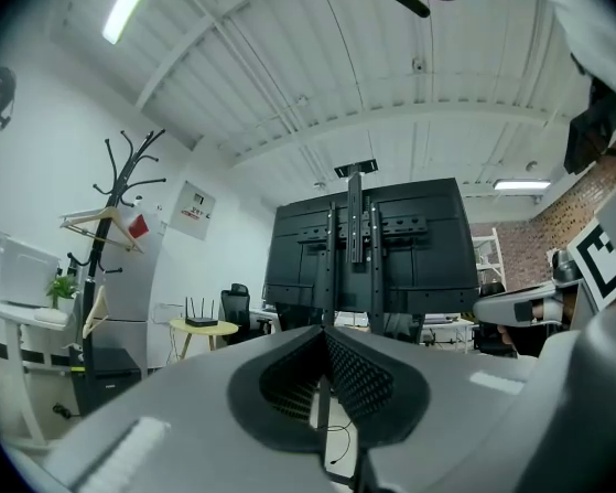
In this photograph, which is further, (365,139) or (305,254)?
(365,139)

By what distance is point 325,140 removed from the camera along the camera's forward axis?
74.39 inches

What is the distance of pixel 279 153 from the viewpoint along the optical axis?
1962 mm

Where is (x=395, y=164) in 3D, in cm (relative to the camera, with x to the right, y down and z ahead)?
(124.8, -118.9, 207.7)

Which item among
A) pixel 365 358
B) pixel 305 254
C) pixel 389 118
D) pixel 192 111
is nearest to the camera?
pixel 365 358

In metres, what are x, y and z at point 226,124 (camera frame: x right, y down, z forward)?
(-1.033, -1.516, 1.691)

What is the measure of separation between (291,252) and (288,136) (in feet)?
5.36

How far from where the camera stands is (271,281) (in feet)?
3.39

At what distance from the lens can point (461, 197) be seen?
634 mm

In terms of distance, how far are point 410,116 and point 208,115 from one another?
225.3cm

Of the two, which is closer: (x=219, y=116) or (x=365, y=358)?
(x=365, y=358)

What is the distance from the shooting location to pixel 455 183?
0.66 meters

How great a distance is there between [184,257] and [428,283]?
2143 mm

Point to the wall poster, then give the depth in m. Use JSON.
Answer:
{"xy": [192, 211], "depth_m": 1.722}

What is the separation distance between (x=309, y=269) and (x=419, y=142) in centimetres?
211.6

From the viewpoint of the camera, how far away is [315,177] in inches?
101.76

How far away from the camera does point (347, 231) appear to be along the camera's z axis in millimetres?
782

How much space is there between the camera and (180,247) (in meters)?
1.59
